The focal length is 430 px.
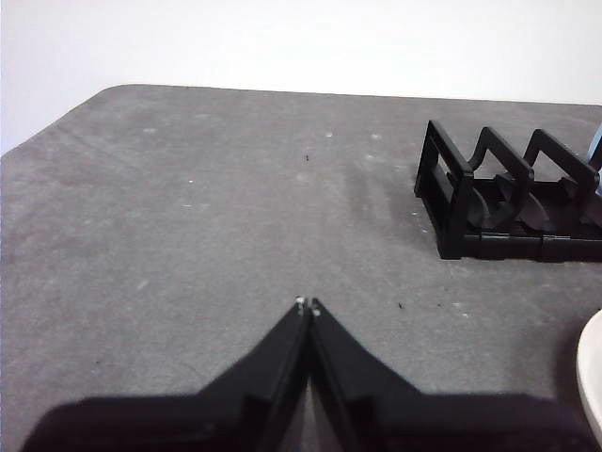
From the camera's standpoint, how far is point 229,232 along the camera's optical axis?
1.231ft

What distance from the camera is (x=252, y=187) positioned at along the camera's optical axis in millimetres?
445

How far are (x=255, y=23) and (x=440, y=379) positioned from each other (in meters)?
0.632

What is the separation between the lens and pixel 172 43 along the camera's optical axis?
71.1cm

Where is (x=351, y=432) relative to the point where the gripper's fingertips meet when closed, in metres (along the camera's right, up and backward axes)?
(0.007, -0.007, 0.062)

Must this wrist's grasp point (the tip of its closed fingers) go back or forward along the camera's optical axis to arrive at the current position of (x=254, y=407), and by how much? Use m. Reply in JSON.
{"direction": "back", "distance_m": 0.072}

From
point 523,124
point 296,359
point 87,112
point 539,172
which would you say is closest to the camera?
point 296,359

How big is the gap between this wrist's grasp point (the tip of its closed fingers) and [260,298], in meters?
0.179

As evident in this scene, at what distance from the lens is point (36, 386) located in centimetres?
23.9

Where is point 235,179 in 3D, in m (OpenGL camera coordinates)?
(-0.078, 0.051, -0.460)

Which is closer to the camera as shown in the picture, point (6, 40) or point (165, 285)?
point (165, 285)

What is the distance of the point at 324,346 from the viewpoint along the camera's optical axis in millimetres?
98

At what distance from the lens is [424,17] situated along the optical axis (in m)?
0.691

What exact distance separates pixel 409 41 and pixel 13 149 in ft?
1.947

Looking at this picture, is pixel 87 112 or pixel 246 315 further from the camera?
pixel 87 112

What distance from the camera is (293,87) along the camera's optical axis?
0.751 metres

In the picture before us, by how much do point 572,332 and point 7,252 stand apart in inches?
16.57

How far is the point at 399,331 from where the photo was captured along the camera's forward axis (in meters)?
0.287

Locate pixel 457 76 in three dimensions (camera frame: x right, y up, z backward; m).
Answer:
(0.258, 0.259, -0.742)

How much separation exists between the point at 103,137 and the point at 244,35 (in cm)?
30.3

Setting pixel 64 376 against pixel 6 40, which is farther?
pixel 6 40

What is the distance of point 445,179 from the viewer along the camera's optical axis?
0.391 metres

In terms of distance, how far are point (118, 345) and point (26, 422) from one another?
0.060 m

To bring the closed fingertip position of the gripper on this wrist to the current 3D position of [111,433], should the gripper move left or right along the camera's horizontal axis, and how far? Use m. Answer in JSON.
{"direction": "left", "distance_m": 0.023}

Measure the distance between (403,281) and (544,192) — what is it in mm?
212

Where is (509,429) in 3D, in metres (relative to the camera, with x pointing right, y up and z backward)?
(0.024, -0.024, -0.052)

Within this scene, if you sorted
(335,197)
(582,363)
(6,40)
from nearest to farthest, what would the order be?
(582,363) → (335,197) → (6,40)
